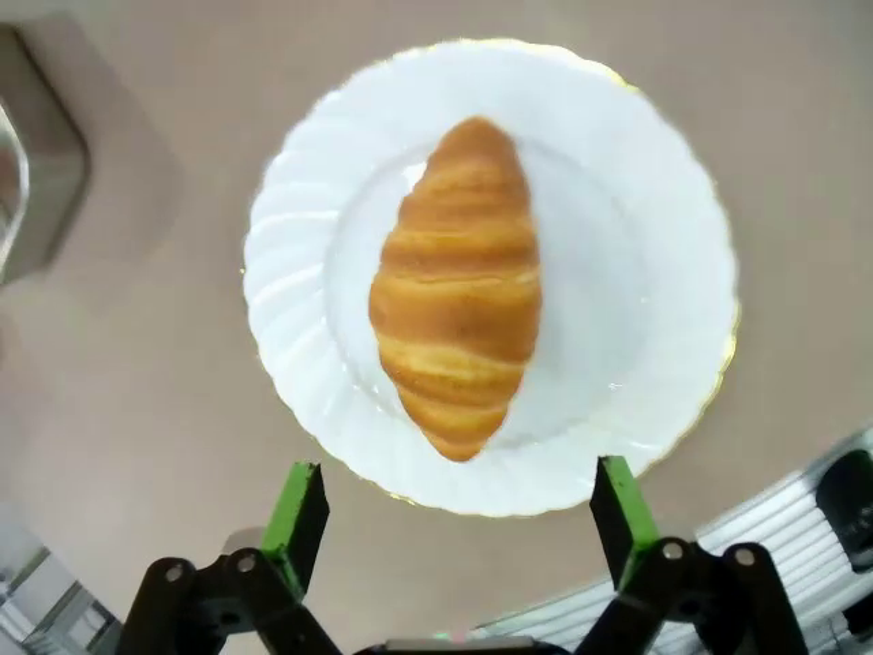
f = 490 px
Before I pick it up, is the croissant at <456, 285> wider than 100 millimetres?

no

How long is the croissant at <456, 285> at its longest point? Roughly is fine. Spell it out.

one hundred twenty-one millimetres

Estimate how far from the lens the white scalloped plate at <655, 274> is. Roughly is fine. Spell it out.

one hundred ninety-one millimetres

